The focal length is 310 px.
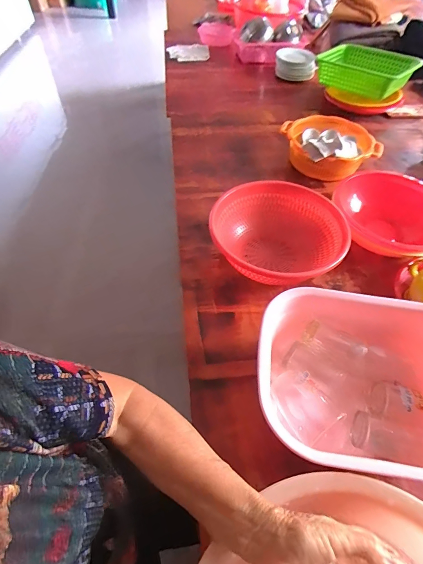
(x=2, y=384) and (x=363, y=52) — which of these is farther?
(x=363, y=52)

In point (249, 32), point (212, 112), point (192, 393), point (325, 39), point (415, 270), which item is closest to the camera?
point (192, 393)

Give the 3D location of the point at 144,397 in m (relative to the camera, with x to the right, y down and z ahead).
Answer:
(-0.072, 0.125, 0.328)

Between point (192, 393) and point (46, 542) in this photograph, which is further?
point (192, 393)

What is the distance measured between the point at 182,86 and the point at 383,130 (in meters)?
0.732

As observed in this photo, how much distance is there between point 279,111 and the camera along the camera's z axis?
3.559 ft

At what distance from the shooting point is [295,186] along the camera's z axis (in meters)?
0.673

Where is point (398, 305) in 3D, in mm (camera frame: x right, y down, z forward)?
(277, 35, 453)

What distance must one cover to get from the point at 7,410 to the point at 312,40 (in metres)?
1.922

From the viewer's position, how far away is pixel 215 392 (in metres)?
0.483

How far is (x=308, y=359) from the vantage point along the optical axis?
48.9 cm

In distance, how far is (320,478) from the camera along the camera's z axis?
32.3 centimetres

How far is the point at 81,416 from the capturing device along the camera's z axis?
0.894 ft

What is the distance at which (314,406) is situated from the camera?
0.460 metres

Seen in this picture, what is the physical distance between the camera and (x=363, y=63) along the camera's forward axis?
1.128 metres

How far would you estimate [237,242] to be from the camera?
655mm

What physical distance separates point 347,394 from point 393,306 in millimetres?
150

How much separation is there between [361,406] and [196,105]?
1.114 m

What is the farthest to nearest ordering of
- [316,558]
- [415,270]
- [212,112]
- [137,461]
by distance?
[212,112], [415,270], [137,461], [316,558]

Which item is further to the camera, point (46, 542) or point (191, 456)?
point (191, 456)

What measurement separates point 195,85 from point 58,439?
1.340 meters

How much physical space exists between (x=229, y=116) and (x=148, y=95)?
131.9cm

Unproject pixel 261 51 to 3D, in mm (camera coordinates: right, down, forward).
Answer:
(214, -986, 1335)
